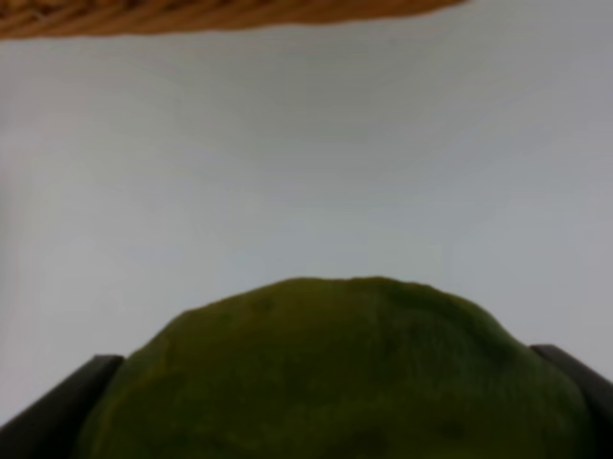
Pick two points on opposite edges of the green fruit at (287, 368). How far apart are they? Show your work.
True size ~ 7.5 cm
Edges: (121, 368), (555, 368)
Size in the image = 555 - 121 = 434 px
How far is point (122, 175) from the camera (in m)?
0.250
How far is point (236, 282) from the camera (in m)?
0.265
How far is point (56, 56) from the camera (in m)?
0.235
